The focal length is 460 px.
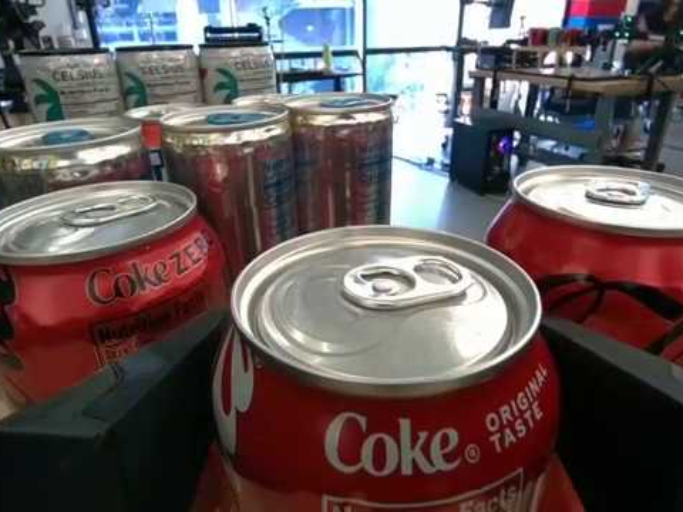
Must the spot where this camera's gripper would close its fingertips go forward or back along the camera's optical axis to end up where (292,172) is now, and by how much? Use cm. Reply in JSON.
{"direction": "forward", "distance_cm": 8.7}

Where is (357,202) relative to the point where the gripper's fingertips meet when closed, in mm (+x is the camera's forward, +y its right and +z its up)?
(103, -3, 42)

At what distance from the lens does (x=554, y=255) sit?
11.5 cm

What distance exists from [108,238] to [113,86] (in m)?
0.243

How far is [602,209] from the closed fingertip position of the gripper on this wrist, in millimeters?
64

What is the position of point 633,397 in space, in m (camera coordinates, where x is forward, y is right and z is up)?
(0.070, 0.044, -0.021)

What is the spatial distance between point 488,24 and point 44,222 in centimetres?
395.5

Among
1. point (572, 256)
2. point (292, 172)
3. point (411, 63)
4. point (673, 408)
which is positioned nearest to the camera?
point (673, 408)

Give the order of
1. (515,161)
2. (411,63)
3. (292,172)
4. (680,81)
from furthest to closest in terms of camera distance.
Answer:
(411,63) > (515,161) > (680,81) > (292,172)

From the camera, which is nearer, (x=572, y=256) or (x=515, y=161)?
(x=572, y=256)

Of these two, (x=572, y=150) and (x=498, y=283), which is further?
(x=572, y=150)

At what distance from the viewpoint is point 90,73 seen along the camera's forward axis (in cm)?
29.3

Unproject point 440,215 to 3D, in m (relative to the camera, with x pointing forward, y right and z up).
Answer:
(3.033, 0.649, 0.267)

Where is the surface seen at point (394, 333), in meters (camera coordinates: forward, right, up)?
(0.076, 0.009, -0.013)

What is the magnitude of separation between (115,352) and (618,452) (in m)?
0.104

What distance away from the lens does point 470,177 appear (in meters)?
3.354

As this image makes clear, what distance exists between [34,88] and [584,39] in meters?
3.417

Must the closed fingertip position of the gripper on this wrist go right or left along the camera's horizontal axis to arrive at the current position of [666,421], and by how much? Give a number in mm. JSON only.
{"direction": "right", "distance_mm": 35}

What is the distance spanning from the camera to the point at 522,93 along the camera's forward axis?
11.209 feet

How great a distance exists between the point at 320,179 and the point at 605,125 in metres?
3.065

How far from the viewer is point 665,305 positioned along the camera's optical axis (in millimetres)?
105

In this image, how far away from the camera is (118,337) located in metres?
0.107

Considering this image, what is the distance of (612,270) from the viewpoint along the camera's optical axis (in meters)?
0.107

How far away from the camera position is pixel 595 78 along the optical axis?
2.662m

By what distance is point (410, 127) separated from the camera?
4344mm

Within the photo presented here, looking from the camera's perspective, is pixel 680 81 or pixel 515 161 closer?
pixel 680 81

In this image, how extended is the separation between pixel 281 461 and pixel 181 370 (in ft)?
0.075
